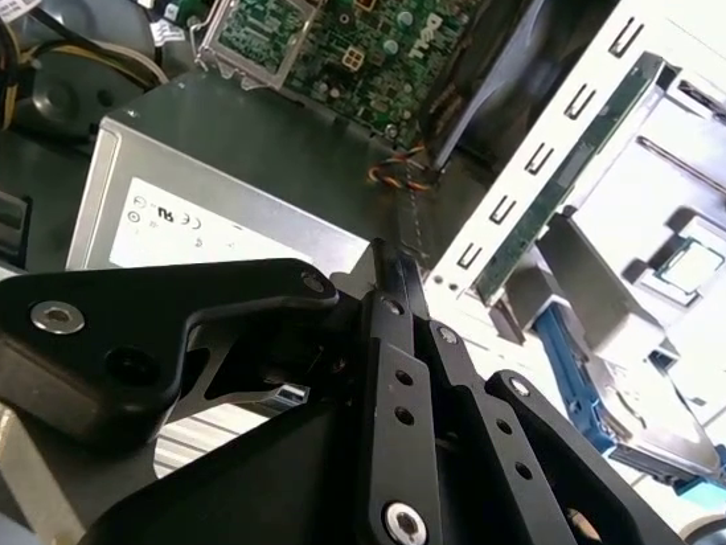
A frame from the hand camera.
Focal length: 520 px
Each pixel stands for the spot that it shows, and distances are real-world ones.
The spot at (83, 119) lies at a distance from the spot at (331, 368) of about 0.320 meters.
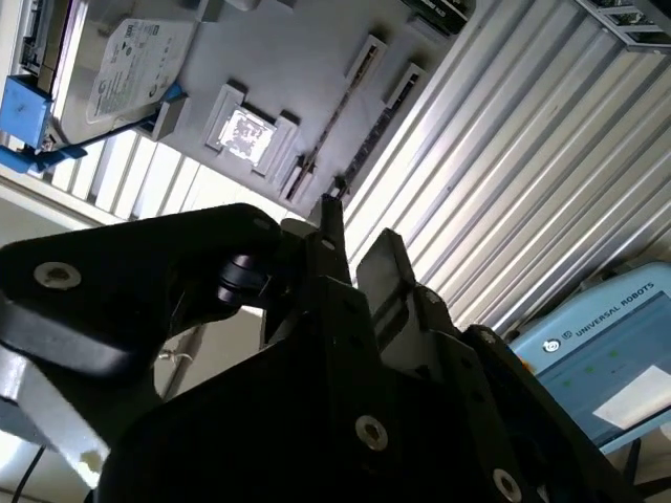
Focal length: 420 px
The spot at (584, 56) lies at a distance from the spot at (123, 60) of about 0.326 meters.
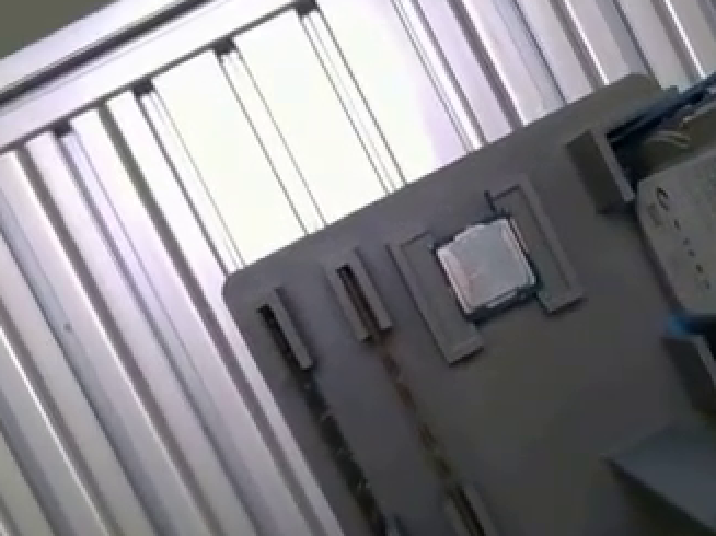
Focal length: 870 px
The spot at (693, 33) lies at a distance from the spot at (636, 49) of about 0.025 meters.
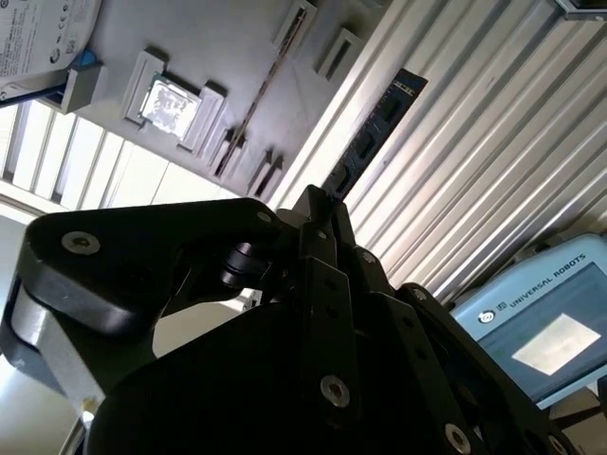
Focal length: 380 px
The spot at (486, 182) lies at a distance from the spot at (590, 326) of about 0.206 meters.
